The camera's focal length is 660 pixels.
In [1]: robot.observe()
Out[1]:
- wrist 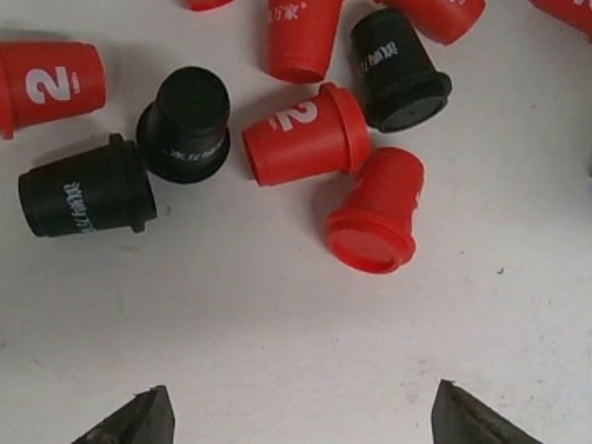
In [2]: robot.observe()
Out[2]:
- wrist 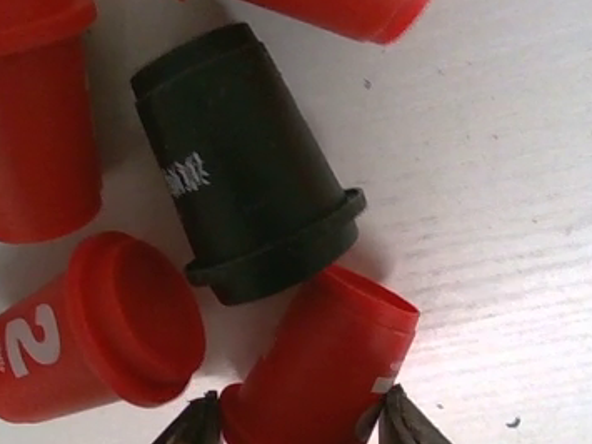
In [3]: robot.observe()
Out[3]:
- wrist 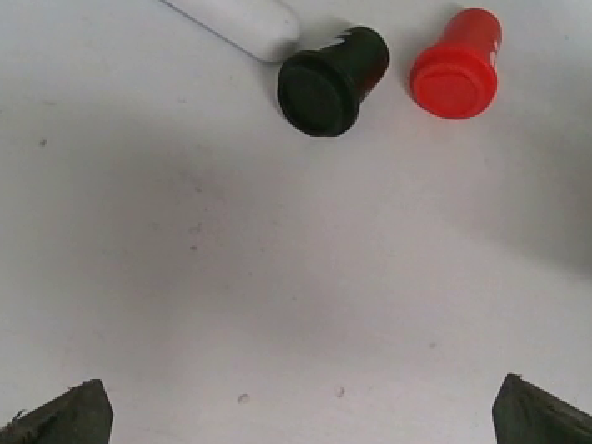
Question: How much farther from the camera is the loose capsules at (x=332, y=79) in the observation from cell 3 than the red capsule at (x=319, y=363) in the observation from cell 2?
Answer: 12.0 cm

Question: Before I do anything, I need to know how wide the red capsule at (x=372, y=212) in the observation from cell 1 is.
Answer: 2.9 cm

